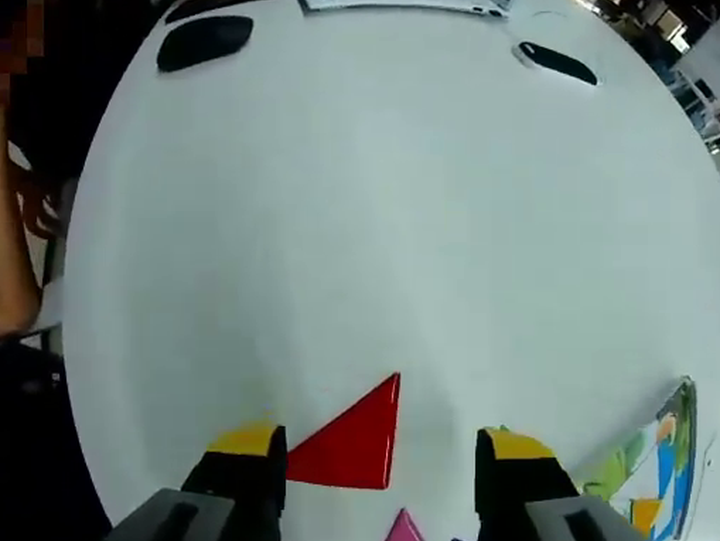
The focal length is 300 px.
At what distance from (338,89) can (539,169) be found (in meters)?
0.153

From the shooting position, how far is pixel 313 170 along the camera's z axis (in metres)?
0.163

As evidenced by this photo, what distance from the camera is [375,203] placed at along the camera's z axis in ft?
0.520

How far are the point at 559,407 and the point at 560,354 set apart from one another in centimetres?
3.1

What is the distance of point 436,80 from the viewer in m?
0.197

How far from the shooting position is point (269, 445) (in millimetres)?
80

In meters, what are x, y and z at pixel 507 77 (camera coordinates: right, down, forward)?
(0.131, -0.183, 0.210)

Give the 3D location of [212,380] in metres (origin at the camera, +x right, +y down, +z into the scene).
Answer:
(-0.073, 0.052, 0.127)

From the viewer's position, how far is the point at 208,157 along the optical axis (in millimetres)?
164

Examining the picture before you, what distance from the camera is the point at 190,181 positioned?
158mm

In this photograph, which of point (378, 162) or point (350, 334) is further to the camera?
point (378, 162)

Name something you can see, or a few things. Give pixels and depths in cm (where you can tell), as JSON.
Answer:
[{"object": "table", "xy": [391, 206], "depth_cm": 15.9}, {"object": "pattern sheet", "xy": [659, 468]}, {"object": "red triangle", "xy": [352, 442], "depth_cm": 12.3}]

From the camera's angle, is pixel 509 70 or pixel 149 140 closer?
pixel 149 140

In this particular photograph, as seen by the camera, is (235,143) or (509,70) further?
(509,70)

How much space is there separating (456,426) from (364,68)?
0.248m

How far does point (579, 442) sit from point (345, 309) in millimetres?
165

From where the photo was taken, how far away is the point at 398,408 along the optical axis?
0.129 meters

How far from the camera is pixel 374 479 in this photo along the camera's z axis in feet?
0.385
